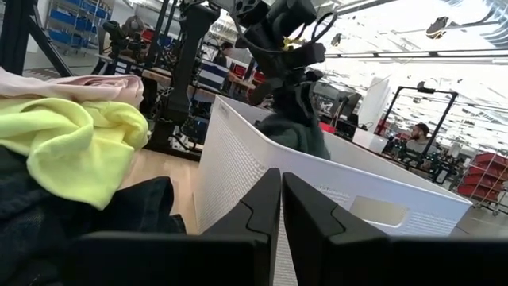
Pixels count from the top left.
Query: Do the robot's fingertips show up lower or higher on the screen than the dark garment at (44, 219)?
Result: higher
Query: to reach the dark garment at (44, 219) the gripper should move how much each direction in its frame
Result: left: 0.149 m, then down: 0.053 m, then forward: 0.044 m
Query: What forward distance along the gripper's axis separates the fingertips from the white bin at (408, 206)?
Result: 0.134 m
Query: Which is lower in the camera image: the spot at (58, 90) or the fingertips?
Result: the fingertips
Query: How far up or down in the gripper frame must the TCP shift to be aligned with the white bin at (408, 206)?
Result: down: 0.105 m
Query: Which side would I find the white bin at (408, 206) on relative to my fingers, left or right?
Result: right
